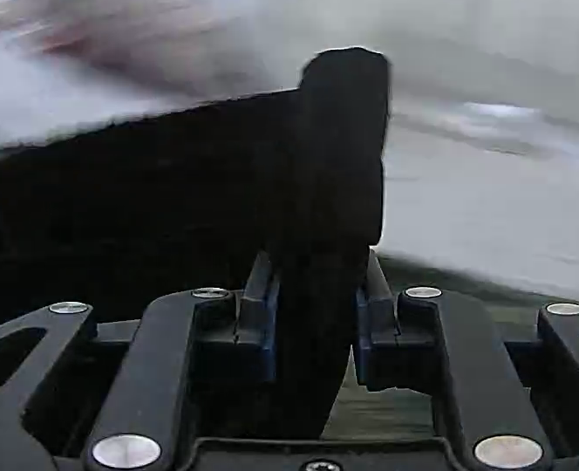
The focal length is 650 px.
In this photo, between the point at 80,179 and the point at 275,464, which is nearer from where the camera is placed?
the point at 275,464

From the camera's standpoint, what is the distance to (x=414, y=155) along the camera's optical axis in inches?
38.57

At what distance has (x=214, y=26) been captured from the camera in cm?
103.5

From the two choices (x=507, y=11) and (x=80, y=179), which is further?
(x=507, y=11)

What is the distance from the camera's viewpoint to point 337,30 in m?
1.052

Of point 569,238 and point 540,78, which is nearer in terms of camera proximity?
point 569,238

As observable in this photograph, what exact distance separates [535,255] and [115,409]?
66.9 centimetres

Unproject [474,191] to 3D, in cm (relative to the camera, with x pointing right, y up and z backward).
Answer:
(25.3, 5.6, -87.0)

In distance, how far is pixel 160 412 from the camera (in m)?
0.074

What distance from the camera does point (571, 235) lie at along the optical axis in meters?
0.770

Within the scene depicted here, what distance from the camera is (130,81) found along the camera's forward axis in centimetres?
102.5

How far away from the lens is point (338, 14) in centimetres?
106.4

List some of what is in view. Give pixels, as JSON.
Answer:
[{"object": "pants", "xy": [334, 150]}]

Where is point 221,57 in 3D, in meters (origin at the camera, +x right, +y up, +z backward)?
(-0.112, 0.288, -1.032)

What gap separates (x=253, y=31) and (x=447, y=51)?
0.756 meters

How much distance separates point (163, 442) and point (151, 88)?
3.308ft

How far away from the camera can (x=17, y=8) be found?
1.259 m

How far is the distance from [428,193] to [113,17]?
0.593 metres
